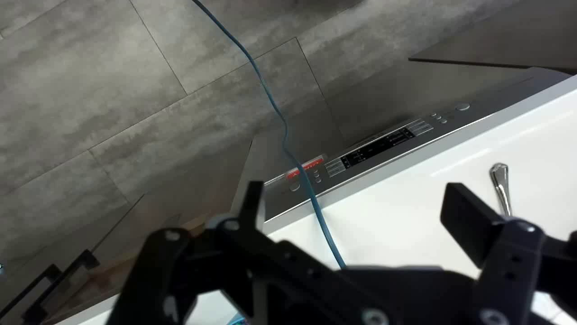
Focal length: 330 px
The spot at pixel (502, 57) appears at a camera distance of 726mm.
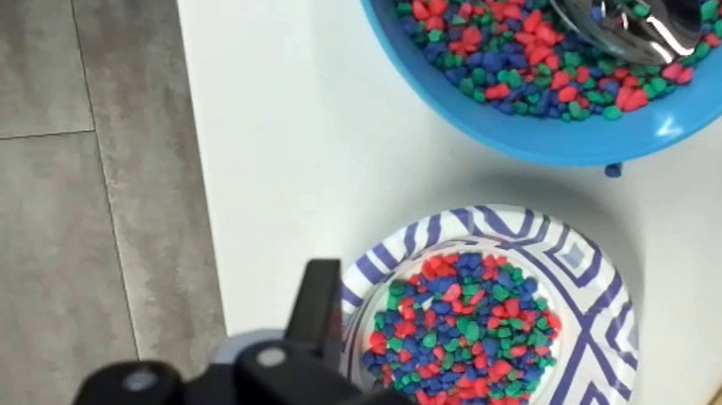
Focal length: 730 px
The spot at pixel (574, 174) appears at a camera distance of 333mm.
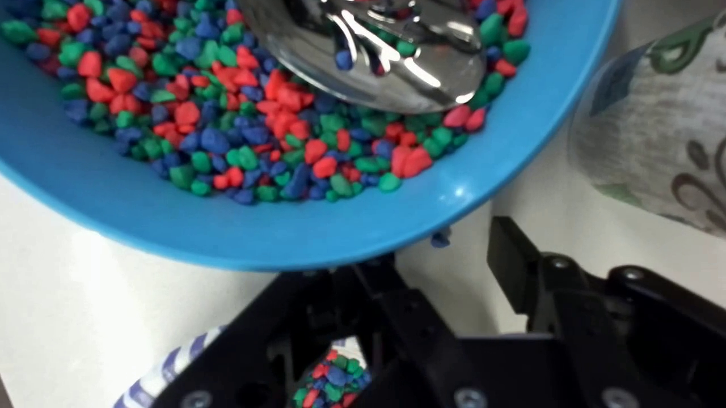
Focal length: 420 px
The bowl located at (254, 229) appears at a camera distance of 114mm.
